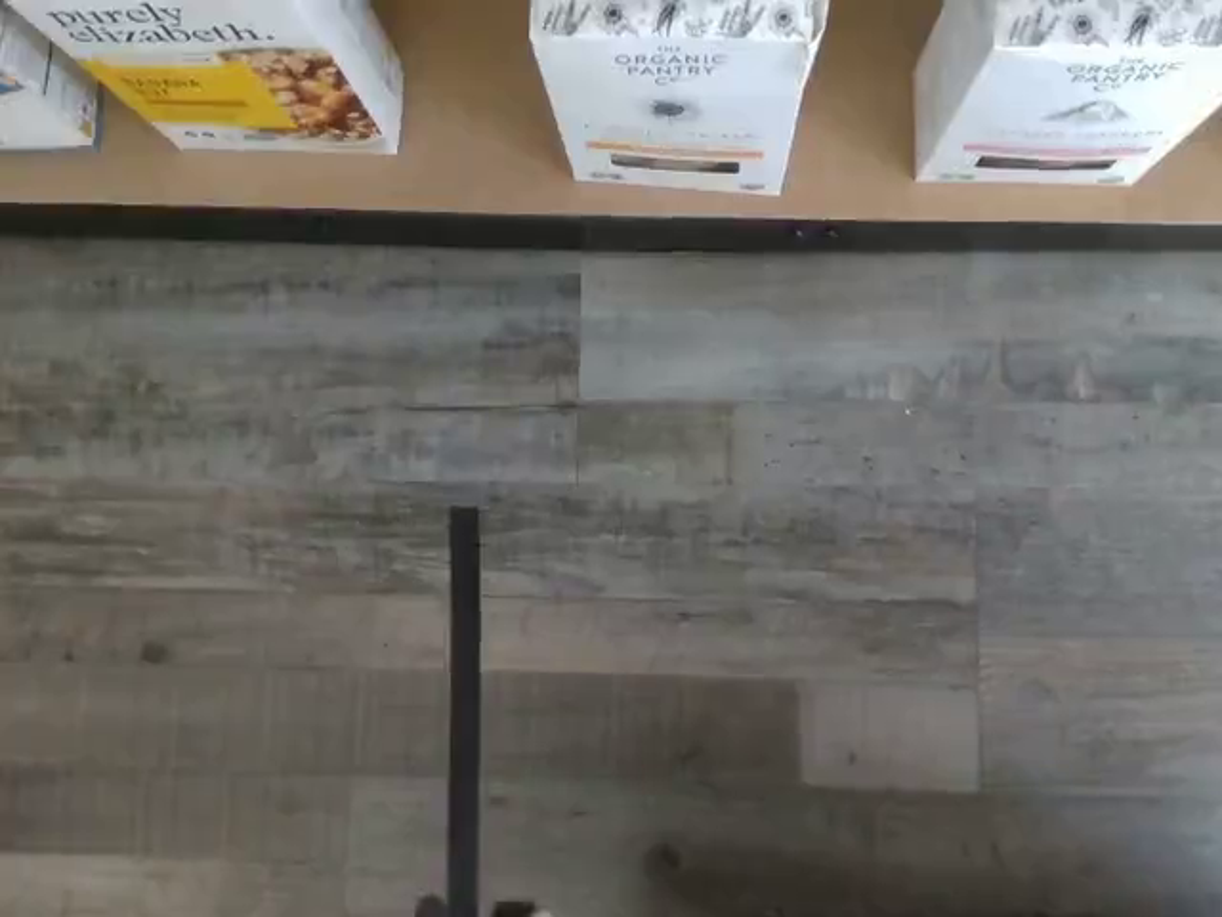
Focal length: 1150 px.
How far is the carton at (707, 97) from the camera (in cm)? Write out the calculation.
Real size ~ 11.8 cm
Edges: (550, 97), (800, 97)
Size in the image = 800 - 550 = 250 px
Depth = focal length * real size / size in the image = 1150 * 11.8 / 250 = 54.3 cm
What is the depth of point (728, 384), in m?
0.727
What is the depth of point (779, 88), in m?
0.525
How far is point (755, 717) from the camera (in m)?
0.706
